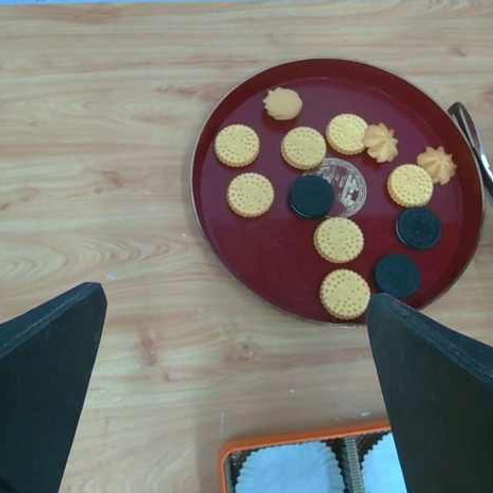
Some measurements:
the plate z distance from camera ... 458 mm
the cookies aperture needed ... 51 mm
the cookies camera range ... 458 mm
